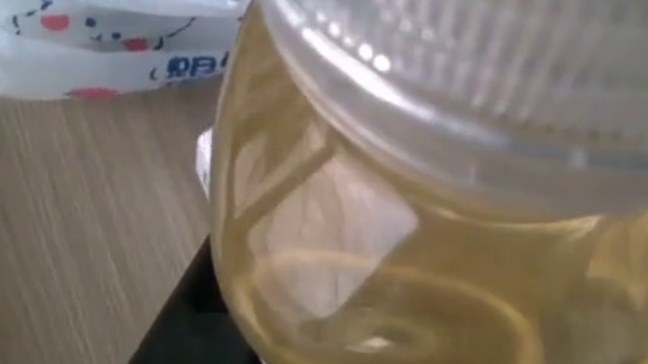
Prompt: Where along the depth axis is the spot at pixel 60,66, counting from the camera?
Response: 348 mm

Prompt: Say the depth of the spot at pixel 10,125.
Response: 361 mm

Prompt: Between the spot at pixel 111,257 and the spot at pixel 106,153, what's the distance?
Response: 72 mm

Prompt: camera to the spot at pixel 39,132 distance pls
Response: 363 mm

